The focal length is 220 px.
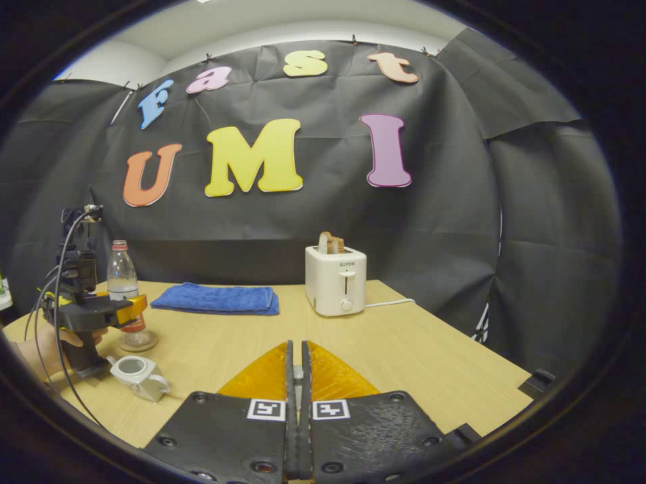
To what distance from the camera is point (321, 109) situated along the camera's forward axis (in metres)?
0.680

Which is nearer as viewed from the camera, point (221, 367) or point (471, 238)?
point (221, 367)

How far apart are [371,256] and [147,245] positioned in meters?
0.888

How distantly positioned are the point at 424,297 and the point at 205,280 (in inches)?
31.52

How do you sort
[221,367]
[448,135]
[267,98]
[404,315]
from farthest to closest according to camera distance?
[267,98]
[448,135]
[404,315]
[221,367]

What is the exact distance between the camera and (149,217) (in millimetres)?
675

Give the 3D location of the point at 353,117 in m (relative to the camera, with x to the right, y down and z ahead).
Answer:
(0.126, -0.518, 0.668)

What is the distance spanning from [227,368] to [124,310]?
0.204 m

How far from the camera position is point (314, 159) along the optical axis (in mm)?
687

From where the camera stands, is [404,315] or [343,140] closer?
[404,315]

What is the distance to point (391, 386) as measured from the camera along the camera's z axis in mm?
232

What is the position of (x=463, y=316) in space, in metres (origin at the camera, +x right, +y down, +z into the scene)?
(0.544, 0.314, 0.651)

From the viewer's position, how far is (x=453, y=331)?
370mm

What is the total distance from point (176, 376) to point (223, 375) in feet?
0.264

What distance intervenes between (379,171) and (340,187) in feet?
0.473

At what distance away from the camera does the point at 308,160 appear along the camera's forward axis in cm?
68.8

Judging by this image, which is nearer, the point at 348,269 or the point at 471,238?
the point at 348,269

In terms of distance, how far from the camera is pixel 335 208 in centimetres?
69.7

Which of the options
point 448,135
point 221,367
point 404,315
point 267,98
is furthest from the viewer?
point 267,98

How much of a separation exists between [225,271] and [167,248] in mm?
276

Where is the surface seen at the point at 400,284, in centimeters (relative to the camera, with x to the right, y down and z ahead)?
(27.4, 16.5, 71.8)

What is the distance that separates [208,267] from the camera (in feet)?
2.321

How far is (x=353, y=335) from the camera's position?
1.329 feet
